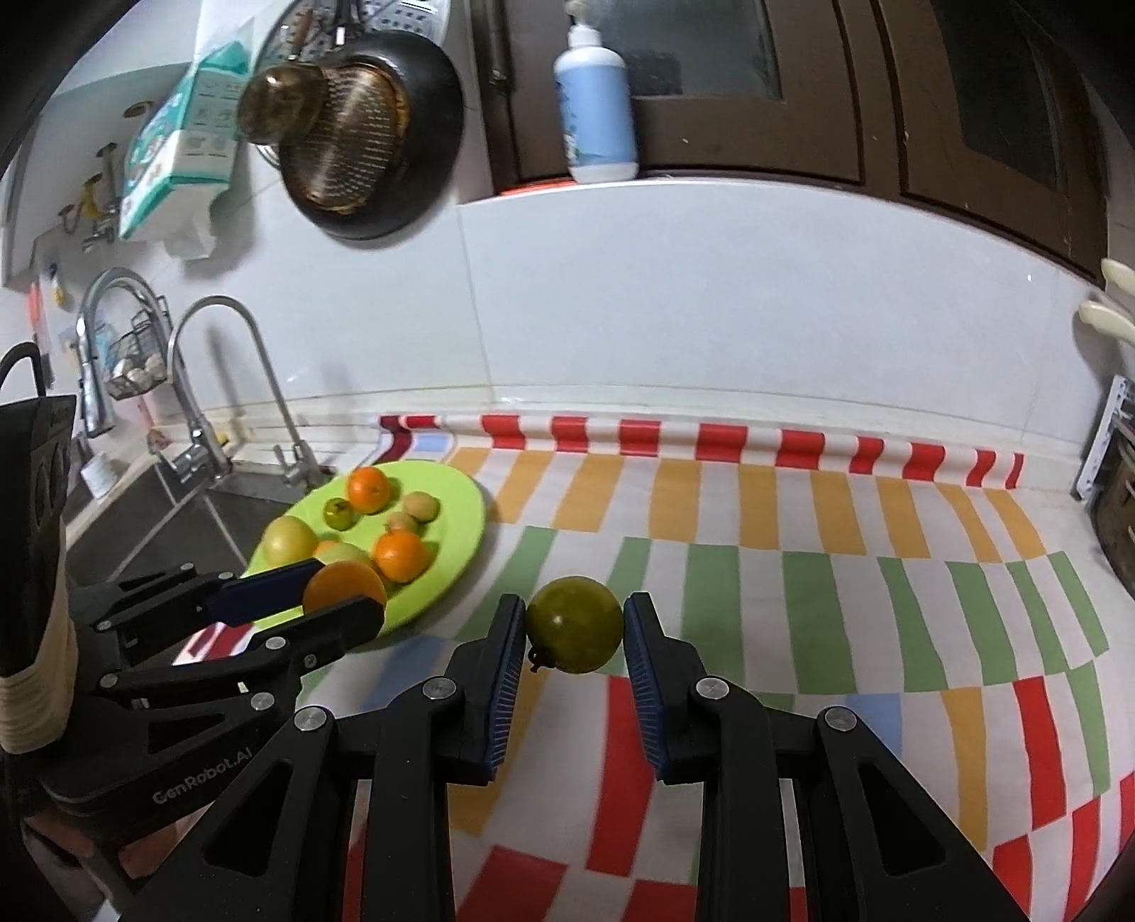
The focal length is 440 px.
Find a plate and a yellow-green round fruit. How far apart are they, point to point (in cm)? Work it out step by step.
Plate: pixel (455, 532), depth ~ 32.6 cm
Yellow-green round fruit: pixel (573, 622), depth ~ 11.3 cm
Offset across the image ~ 9.1 cm
Depth offset = 32.6 - 11.3 = 21.3 cm
Total distance = sqrt(offset across the image**2 + depth offset**2) = sqrt(9.1**2 + 21.3**2) = 23.2 cm
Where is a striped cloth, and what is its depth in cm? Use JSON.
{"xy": [900, 593], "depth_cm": 23.7}
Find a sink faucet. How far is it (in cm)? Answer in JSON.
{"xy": [305, 471], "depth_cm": 44.1}
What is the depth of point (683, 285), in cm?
32.6
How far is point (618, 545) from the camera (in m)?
0.318
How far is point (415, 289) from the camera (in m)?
0.387
